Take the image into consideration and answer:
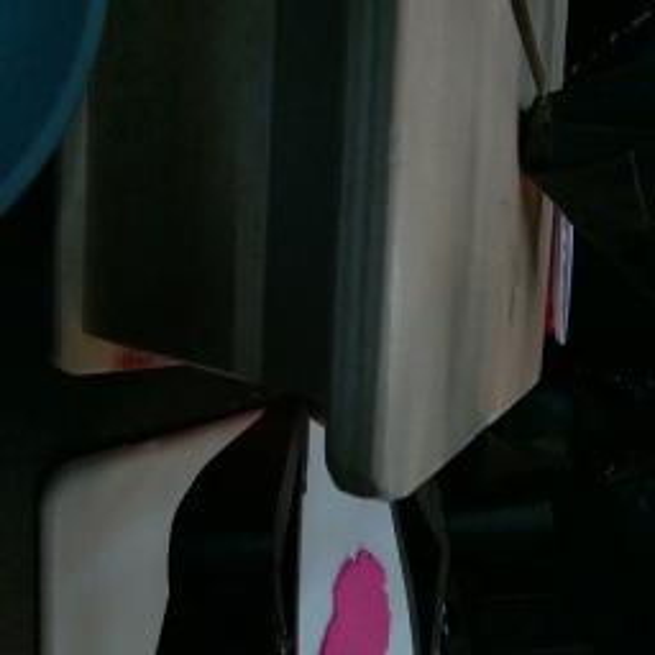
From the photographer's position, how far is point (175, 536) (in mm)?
71

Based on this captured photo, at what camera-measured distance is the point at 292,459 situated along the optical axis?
9.4 cm

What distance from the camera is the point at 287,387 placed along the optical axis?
74 millimetres

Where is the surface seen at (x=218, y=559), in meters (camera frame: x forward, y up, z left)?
(0.070, -0.030, 0.019)

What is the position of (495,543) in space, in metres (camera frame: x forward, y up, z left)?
(0.071, -0.029, -0.030)

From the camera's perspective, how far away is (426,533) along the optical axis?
108 millimetres

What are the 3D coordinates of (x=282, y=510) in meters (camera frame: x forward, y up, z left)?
(0.080, -0.027, 0.009)

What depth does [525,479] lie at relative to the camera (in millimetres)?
74

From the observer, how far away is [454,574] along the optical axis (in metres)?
0.072

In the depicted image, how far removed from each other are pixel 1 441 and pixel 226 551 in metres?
0.082

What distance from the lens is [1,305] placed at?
0.107 metres

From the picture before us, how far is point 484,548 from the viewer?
71mm

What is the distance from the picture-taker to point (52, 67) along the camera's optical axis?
9.0 centimetres
